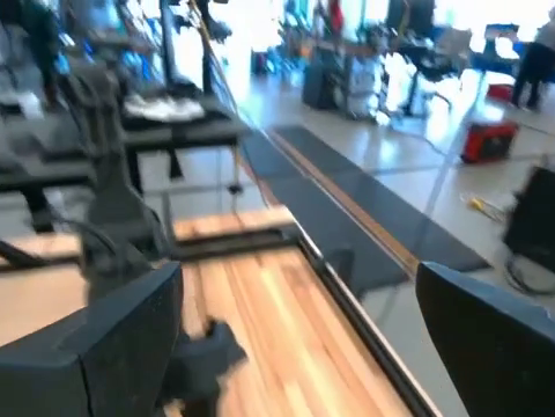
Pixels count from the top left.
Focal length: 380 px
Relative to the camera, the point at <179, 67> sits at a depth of 138.8 centimetres.
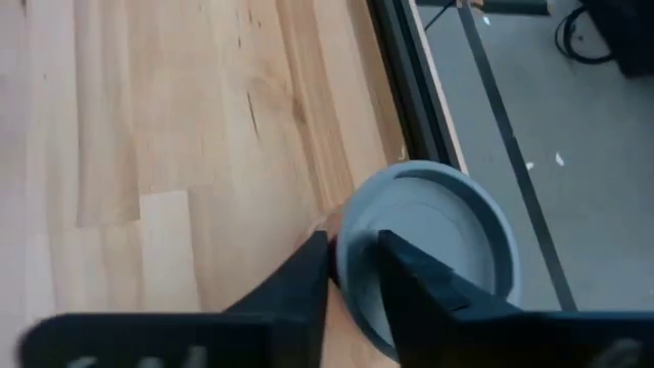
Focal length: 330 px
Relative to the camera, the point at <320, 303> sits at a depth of 7.9 centimetres.
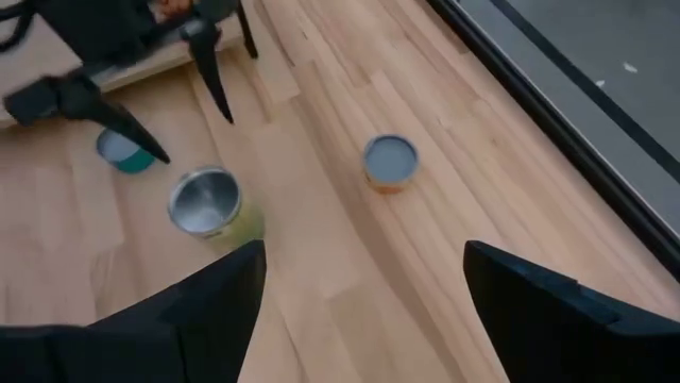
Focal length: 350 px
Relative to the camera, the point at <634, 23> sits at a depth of 170.6 centimetres.
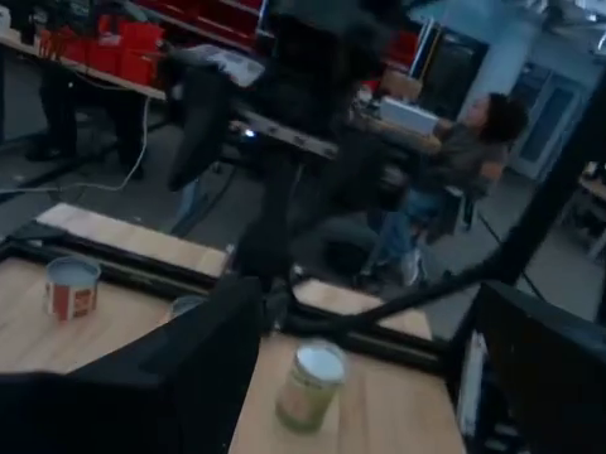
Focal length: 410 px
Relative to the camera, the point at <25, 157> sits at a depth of 289.8 centimetres.
